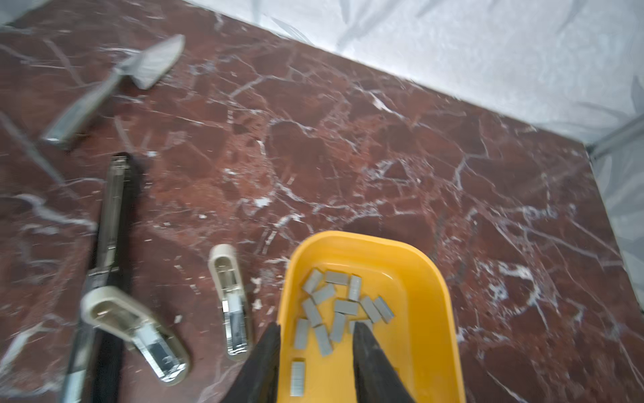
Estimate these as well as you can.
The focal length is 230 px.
Estimate how much forward motion is left before the fingertips draw even with the short grey staple strip at (367, 304).
Options: 4.8 centimetres | 7.8 centimetres | 12.8 centimetres
12.8 centimetres

What lateral offset do the fingertips have to make up to be aligned with the short grey staple strip at (367, 304)?
Options: 6.7 centimetres to the left | 6.7 centimetres to the right
6.7 centimetres to the right

